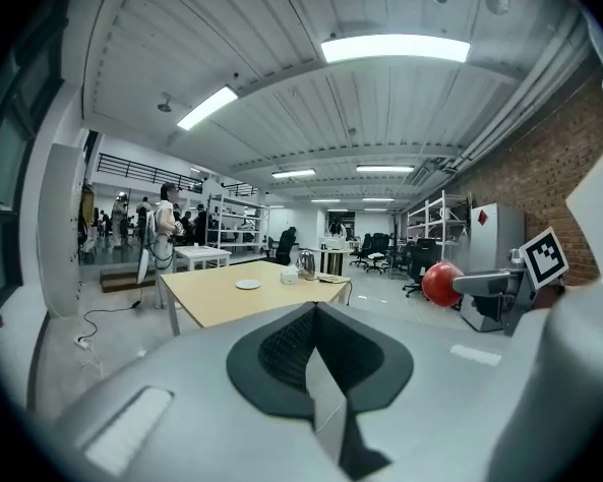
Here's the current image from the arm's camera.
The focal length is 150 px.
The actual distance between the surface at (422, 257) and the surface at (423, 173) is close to 2.12 m.
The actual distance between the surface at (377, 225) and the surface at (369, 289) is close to 3.27 m.
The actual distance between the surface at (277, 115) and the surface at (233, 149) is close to 1.62 m.
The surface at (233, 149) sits 3.00 m from the camera.
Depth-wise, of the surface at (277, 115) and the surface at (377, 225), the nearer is the surface at (277, 115).
